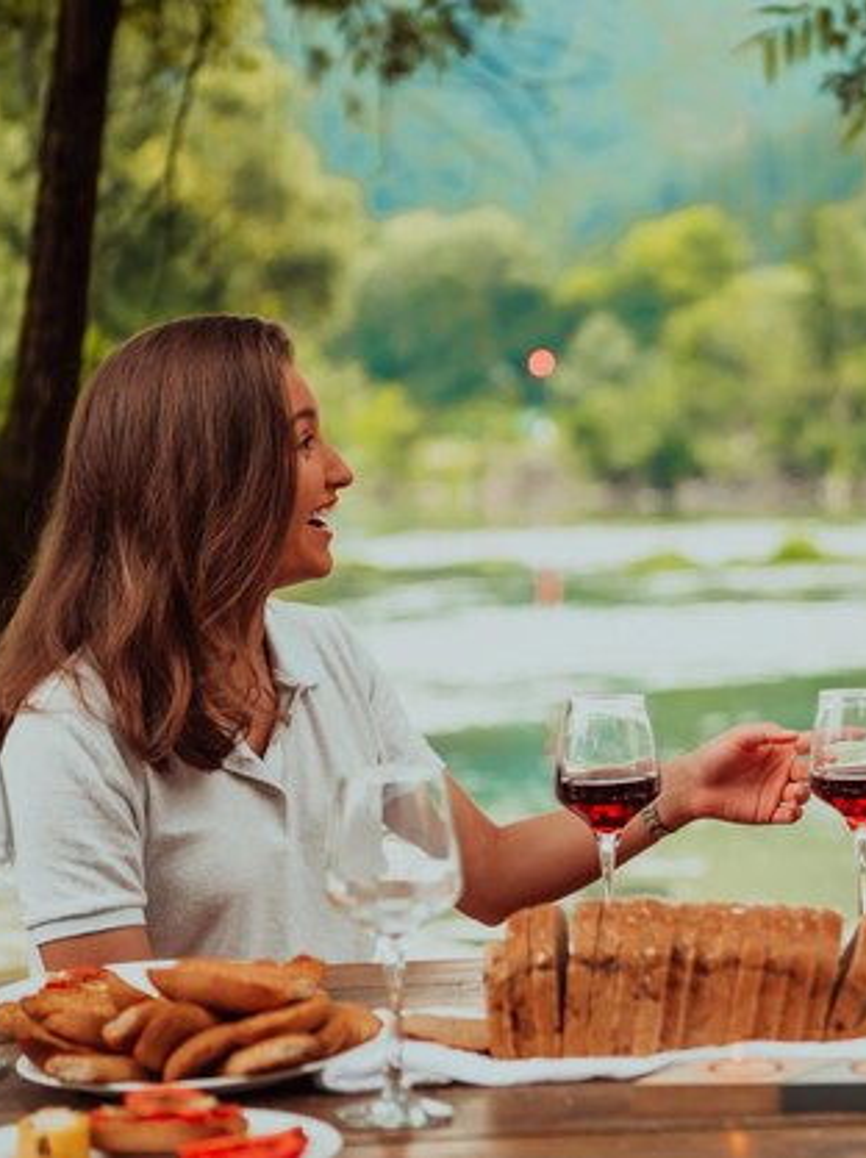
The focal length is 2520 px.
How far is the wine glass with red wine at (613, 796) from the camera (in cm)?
229.3
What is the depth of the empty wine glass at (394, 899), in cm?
177.1
